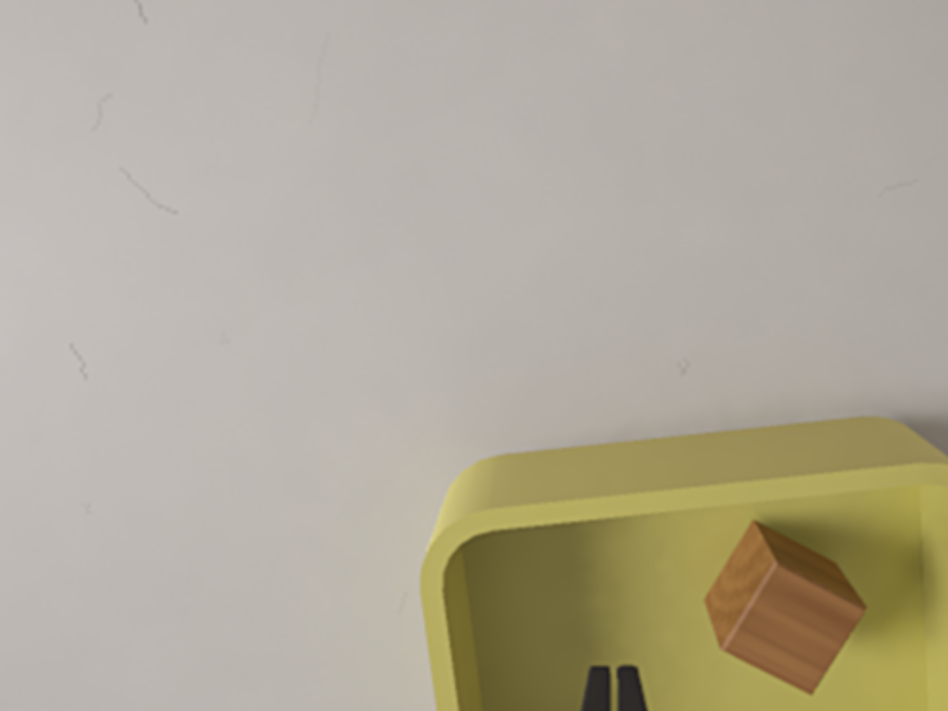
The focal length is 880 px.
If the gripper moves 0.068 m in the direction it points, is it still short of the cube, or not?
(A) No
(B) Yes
(A) No
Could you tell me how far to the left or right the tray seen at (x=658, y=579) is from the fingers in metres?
right: 0.011 m
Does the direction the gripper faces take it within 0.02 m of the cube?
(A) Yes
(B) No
(B) No
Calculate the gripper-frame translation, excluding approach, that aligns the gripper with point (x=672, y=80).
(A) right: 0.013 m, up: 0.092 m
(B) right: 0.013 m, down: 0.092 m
(A) right: 0.013 m, up: 0.092 m
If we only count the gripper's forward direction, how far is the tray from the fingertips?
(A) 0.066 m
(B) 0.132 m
(A) 0.066 m
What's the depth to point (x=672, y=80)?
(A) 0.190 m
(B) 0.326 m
(A) 0.190 m
